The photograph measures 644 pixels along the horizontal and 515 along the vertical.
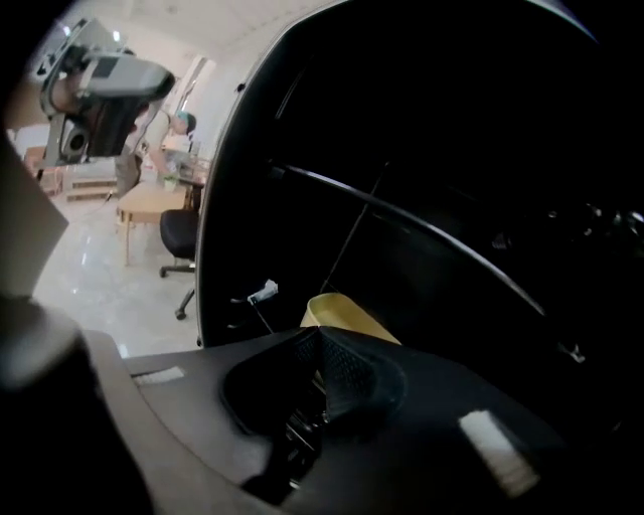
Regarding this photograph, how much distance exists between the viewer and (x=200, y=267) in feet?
0.478

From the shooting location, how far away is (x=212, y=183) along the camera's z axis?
11.6 centimetres

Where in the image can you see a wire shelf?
[403,226]

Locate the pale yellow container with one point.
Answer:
(348,314)

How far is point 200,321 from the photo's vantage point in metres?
0.174
